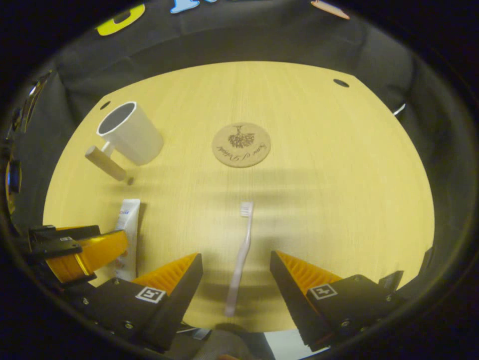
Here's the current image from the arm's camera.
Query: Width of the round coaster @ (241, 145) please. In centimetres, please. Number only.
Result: 8.4
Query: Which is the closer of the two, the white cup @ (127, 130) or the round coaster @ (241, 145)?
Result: white cup
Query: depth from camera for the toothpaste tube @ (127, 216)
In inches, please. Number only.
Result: 6.8
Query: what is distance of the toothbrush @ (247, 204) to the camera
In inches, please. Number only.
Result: 7.4
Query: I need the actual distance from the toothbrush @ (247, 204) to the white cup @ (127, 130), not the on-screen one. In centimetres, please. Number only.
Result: 18.5
